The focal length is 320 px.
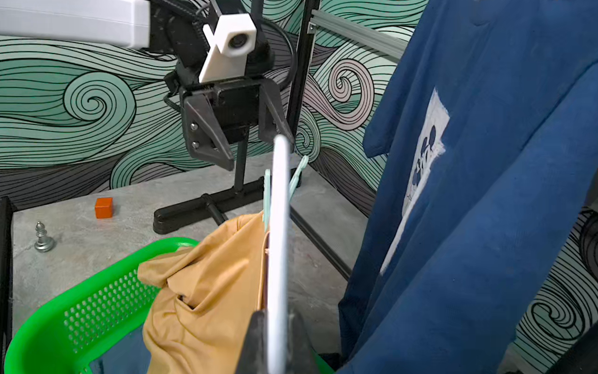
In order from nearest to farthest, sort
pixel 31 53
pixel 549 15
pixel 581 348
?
pixel 549 15, pixel 581 348, pixel 31 53

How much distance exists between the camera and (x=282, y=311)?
82mm

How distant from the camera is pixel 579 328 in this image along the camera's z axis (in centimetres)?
57.3

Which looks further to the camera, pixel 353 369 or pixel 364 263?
pixel 364 263

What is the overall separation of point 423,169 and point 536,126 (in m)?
0.236

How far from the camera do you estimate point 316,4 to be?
808mm

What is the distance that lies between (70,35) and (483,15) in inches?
15.08

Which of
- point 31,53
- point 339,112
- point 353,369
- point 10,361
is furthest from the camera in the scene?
point 339,112

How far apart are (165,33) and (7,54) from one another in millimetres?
422

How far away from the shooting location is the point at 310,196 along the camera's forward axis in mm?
864

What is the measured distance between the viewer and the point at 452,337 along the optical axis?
0.179 m

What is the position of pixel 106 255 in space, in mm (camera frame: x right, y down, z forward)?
(-363, 119, 589)

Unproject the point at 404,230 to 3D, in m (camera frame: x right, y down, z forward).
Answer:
(0.107, 0.039, 0.347)

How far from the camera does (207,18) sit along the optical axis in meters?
0.293

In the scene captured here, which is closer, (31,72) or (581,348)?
(581,348)

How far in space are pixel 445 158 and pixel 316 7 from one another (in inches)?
27.21

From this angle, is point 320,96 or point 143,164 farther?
point 320,96

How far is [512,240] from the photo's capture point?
0.506ft

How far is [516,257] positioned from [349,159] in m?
0.725

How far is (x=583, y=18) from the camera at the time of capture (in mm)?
146

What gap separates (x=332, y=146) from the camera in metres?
0.914

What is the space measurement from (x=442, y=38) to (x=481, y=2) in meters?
0.123

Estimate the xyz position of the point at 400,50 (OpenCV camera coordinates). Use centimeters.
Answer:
(21.3, -26.9, 66.3)
